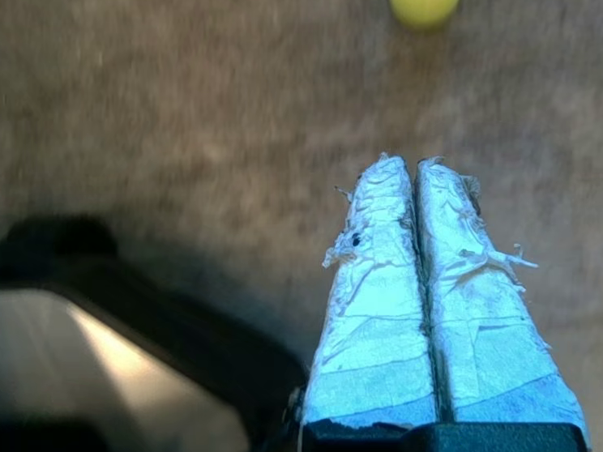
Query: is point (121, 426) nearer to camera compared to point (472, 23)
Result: yes
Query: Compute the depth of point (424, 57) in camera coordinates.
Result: 52.8 centimeters
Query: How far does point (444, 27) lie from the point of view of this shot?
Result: 51.7 centimeters
